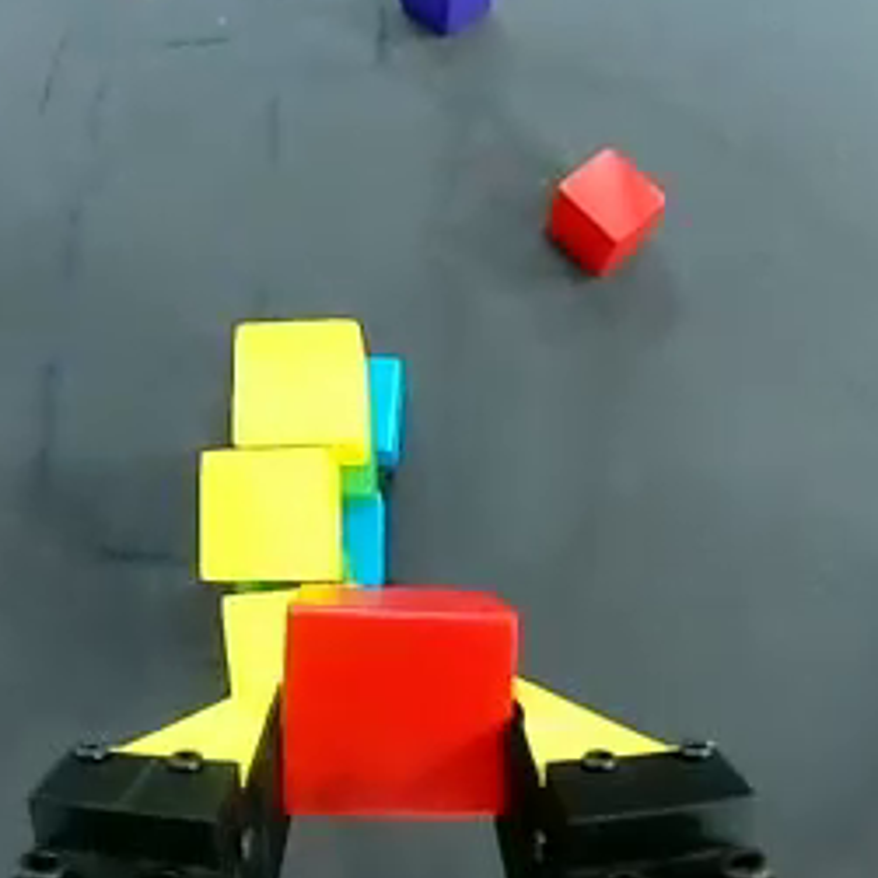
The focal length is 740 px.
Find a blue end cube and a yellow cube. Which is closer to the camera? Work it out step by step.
Blue end cube: at (393, 428), depth: about 23.4 cm
Yellow cube: at (299, 369), depth: about 17.5 cm
Depths: 17.5 < 23.4
Answer: yellow cube
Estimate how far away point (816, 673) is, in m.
0.235
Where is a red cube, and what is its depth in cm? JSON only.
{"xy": [400, 673], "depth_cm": 9.3}
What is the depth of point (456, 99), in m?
0.300
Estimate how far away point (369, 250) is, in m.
0.281
